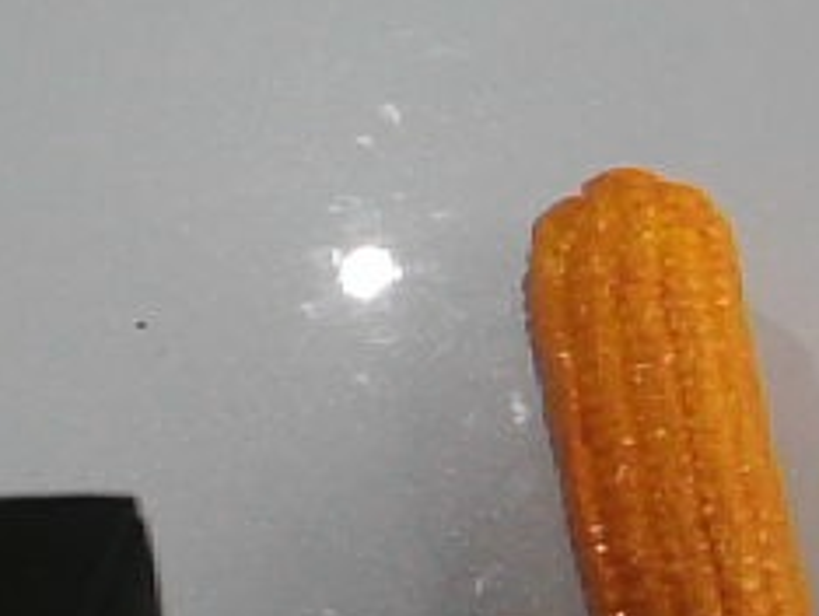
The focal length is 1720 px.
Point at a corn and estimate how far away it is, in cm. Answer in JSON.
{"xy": [680, 530], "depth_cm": 31.8}
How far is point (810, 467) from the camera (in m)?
0.364
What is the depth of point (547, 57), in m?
0.432
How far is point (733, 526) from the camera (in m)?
0.319
